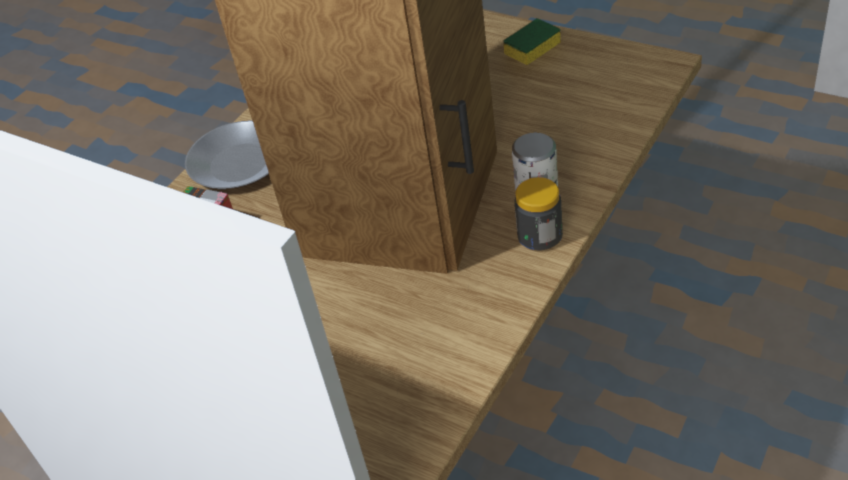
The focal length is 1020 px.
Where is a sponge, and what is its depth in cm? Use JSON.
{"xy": [532, 41], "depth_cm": 187.0}
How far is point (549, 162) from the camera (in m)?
1.51
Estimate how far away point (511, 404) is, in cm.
237.3
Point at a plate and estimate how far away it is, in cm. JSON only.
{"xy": [227, 157], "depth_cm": 178.8}
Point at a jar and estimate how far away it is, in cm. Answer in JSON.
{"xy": [538, 213], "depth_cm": 148.2}
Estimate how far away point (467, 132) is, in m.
1.36
